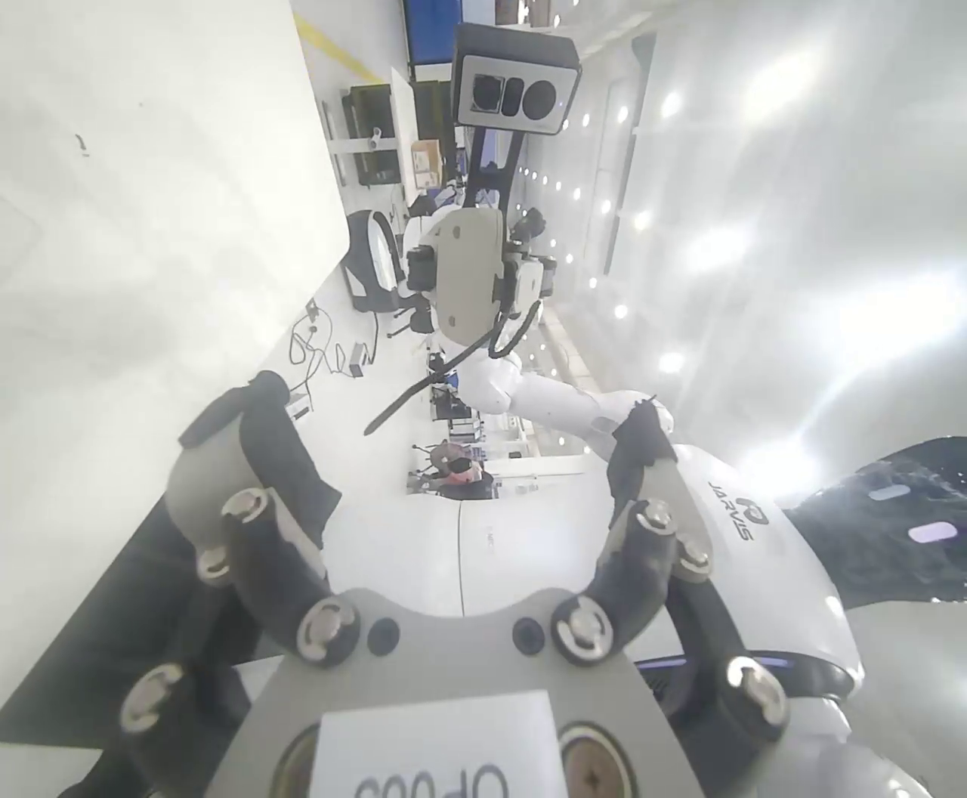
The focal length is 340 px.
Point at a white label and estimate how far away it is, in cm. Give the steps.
Location: (495, 746)
Endpoints: (318, 744), (557, 744)
Size in the image = 557 - 318 = 239 px
True size ≈ 3.3 cm
Distance from the camera = focal length × true size / size in the image = 340 × 3.3 / 239 = 4.7 cm
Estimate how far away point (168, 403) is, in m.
0.274
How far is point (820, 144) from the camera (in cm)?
282.8
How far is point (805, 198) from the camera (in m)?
2.927
